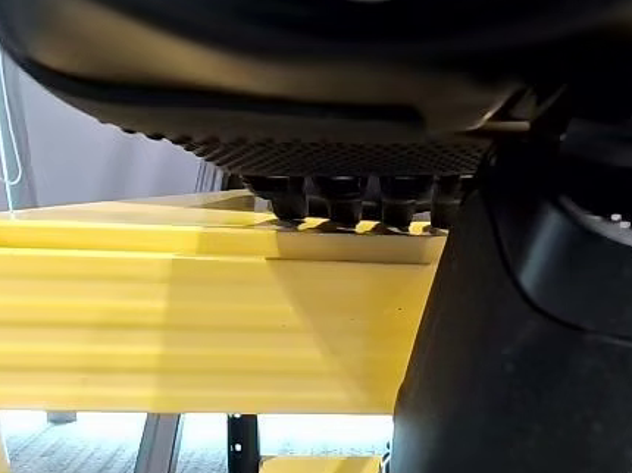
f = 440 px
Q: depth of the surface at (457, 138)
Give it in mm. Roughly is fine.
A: 68
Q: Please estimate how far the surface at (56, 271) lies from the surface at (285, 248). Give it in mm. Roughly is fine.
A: 55
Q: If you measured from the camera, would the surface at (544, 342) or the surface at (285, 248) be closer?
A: surface at (544, 342)
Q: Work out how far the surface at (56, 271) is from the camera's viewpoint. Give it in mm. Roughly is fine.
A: 116
